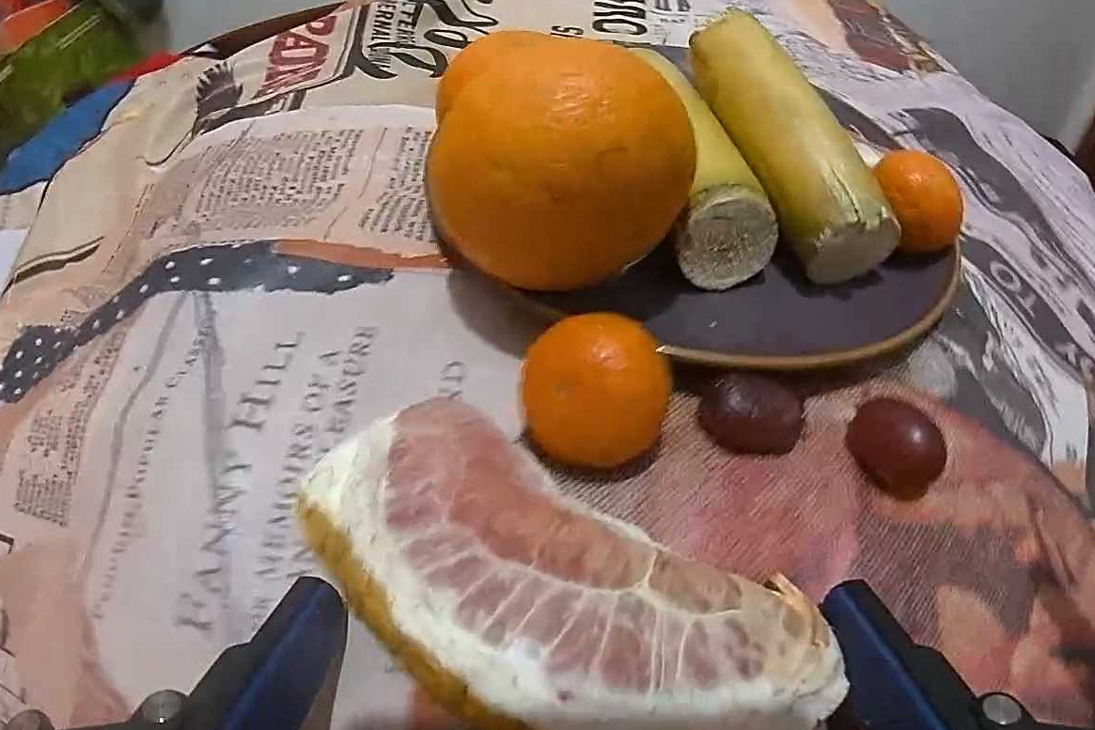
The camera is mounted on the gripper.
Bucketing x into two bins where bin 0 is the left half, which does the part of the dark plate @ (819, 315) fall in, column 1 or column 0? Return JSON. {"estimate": "column 1"}
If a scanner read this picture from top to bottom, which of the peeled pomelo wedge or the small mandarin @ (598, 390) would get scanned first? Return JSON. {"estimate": "the small mandarin"}
